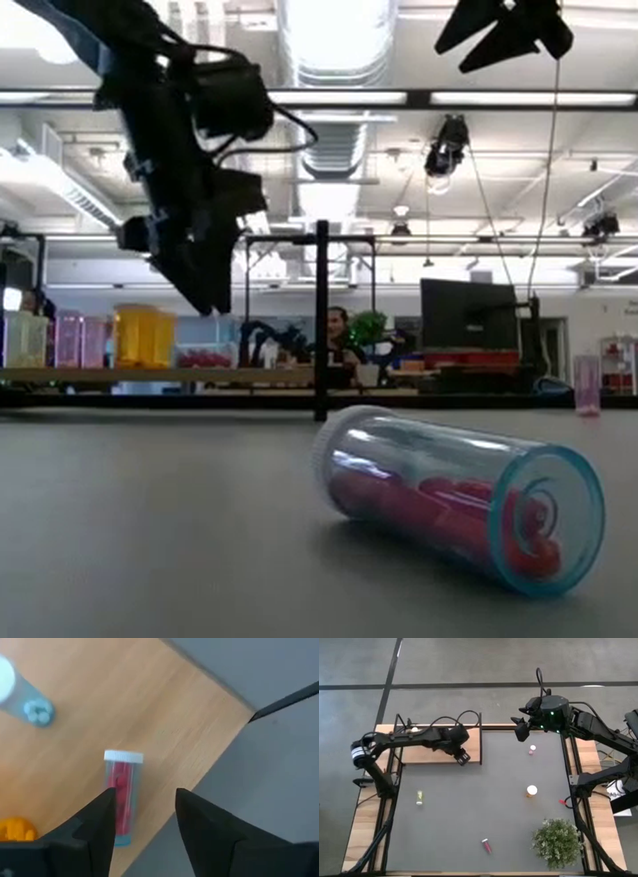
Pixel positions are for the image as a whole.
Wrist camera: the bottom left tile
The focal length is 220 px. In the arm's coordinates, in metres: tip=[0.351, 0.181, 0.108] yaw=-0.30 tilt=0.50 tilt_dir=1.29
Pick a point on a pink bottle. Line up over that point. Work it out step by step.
Pink bottle: pixel (122, 795)
Going straight down, the gripper lands at: (142, 795)
Error right in the picture ≈ -0.015 m
Error up in the picture ≈ 0.001 m
Picture right, in the arm's axes = (cos(yaw), sin(yaw)) = (cos(-0.30), sin(-0.30)) = (0.955, -0.296)
Picture up, in the arm's axes = (-sin(yaw), cos(yaw)) = (0.296, 0.955)
Move = error right × picture right + error up × picture up = -0.015 × (0.955, -0.296) + 0.001 × (0.296, 0.955) = (-0.014, 0.005) m
New position = tip + move = (0.351, 0.181) + (-0.014, 0.005) = (0.337, 0.186) m
Length of the move = √((-0.014)² + 0.005²) = 0.015 m
Lined up to begin with (within 0.02 m)? 0.015 < 0.02, so yes
